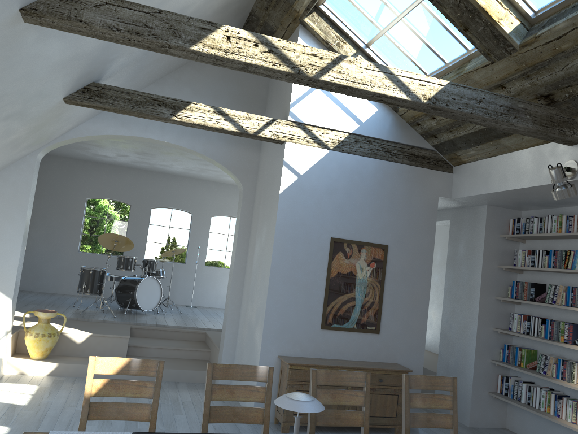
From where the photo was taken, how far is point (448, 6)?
4.23 metres

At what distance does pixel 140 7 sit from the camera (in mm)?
3352

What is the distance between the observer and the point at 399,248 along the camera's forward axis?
6.01 metres

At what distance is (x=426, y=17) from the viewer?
4.92 m

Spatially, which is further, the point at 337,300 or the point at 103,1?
the point at 337,300

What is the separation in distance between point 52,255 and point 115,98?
6809 millimetres

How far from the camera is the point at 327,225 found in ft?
18.9

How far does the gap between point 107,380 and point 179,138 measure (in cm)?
400

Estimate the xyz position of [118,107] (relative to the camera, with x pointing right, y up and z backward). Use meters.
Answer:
(-1.76, 1.13, -5.17)

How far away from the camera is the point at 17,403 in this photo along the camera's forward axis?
5.08 metres

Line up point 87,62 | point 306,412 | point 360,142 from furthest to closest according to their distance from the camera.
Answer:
point 360,142
point 87,62
point 306,412

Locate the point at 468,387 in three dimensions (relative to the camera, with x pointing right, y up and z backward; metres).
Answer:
(2.25, -2.14, -6.27)

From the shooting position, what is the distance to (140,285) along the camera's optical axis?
8.95 m

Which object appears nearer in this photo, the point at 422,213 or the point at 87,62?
the point at 87,62

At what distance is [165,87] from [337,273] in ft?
10.8

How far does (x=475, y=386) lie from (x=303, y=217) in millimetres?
3048

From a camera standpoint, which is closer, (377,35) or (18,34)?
(18,34)

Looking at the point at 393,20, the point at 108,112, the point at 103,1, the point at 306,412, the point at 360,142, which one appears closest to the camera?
the point at 306,412

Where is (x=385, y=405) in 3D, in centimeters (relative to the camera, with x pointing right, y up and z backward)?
(106, -206, -548)

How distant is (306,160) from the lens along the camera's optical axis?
5730 mm

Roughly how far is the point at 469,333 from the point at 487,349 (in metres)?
0.29

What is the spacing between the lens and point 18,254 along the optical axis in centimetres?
596

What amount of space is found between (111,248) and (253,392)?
6336 mm
